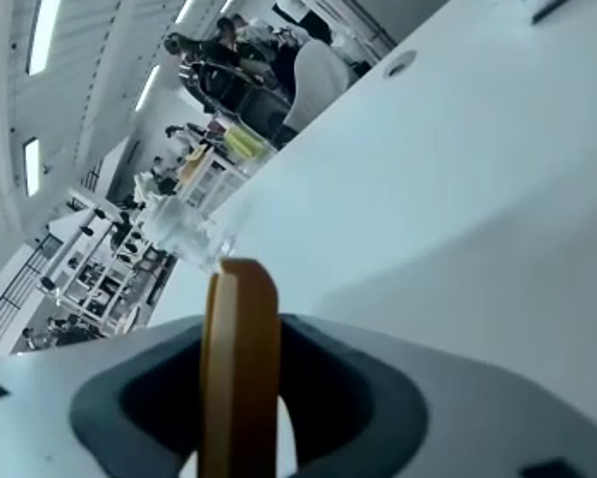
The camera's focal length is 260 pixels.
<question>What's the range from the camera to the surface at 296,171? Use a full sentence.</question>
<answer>The depth of the surface at 296,171 is 0.419 meters.</answer>
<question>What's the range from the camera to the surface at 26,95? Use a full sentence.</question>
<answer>The depth of the surface at 26,95 is 1.668 meters.</answer>
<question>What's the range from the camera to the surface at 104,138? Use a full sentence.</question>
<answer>The depth of the surface at 104,138 is 3.796 meters.</answer>
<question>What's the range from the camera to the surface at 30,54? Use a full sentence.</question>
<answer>The depth of the surface at 30,54 is 1.073 meters.</answer>
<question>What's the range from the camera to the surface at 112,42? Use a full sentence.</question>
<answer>The depth of the surface at 112,42 is 2.422 meters.</answer>
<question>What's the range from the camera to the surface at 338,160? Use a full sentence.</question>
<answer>The depth of the surface at 338,160 is 0.330 meters.</answer>
